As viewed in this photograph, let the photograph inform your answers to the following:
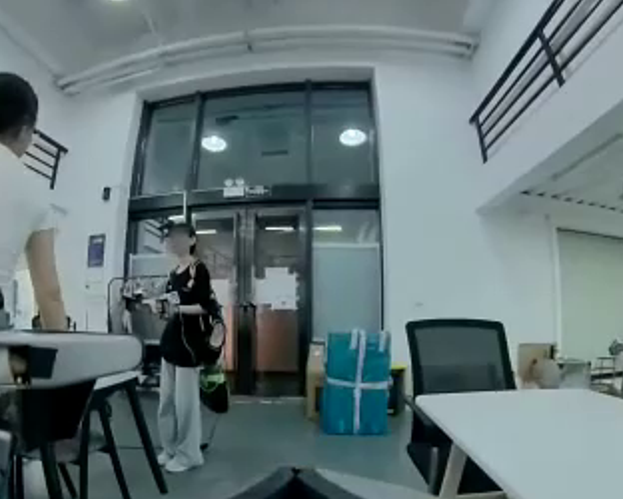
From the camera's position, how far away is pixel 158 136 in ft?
13.910

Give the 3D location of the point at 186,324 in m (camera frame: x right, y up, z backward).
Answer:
(-0.770, -0.439, -1.726)

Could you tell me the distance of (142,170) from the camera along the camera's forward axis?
4127mm

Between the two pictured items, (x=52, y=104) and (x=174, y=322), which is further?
(x=52, y=104)

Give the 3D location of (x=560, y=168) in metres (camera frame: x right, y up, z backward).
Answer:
(2.287, 0.860, -2.449)

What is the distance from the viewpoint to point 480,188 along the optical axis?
3.391 m

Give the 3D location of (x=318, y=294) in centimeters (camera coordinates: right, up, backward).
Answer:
(8.6, -53.0, -359.8)

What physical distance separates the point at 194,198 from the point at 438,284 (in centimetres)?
315.8

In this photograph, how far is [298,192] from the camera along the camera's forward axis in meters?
3.808

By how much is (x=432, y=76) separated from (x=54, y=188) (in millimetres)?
5488

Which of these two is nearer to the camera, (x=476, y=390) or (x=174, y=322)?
(x=476, y=390)

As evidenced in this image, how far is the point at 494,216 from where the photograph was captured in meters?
3.445

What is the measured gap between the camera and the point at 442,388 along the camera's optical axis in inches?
43.46

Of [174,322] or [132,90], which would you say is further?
[132,90]

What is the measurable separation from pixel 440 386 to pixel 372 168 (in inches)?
129.92

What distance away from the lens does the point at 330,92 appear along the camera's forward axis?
13.979 feet

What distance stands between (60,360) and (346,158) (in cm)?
412.7

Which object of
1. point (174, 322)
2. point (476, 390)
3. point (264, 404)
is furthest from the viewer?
point (264, 404)

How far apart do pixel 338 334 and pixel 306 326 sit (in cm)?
117.6

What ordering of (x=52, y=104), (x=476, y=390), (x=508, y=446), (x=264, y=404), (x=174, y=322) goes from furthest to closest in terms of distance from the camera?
(x=52, y=104), (x=264, y=404), (x=174, y=322), (x=476, y=390), (x=508, y=446)

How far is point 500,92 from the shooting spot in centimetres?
312.8

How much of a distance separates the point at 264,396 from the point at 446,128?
403.0 cm

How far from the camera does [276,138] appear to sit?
13.534 feet
